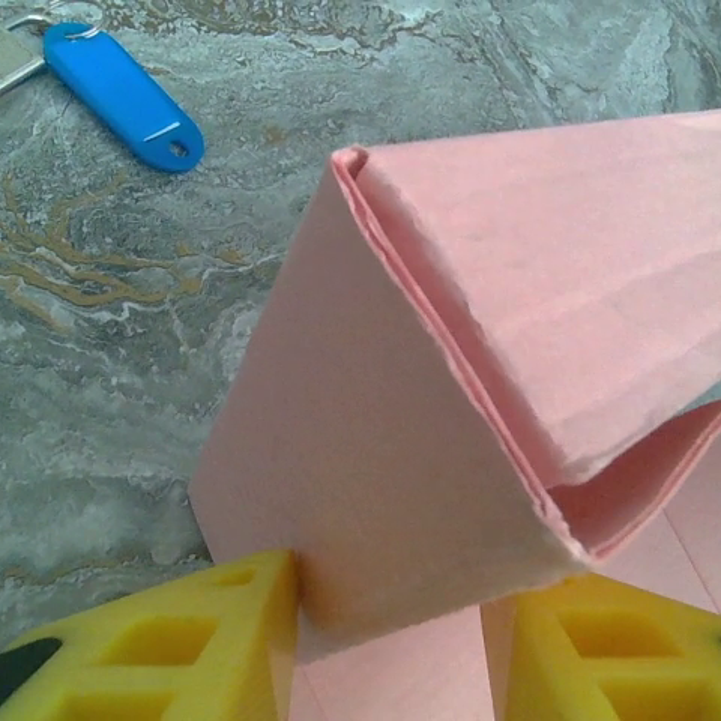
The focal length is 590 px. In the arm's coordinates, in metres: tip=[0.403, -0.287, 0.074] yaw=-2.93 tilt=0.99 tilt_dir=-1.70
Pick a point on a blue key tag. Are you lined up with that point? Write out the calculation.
Blue key tag: at (125, 96)
Where the gripper would land if it went straight down: (388, 583)
Error right in the picture: about -0.058 m
Error up in the picture: about 0.124 m
Picture right, in the arm's axes = (cos(yaw), sin(yaw)) = (cos(-2.93), sin(-2.93)) = (-0.978, -0.210)
Picture up, in the arm's axes = (-sin(yaw), cos(yaw)) = (0.210, -0.978)
Move = error right * picture right + error up * picture up = -0.058 * (-0.978, -0.210) + 0.124 * (0.210, -0.978) = (0.083, -0.109) m
Goal = tip + move = (0.403, -0.287) + (0.083, -0.109) = (0.486, -0.396) m
Length of the move = sqrt(0.083^2 + (-0.109)^2) = 0.137 m
Lined up (within 0.02 m)? 0.137 >= 0.02, so no
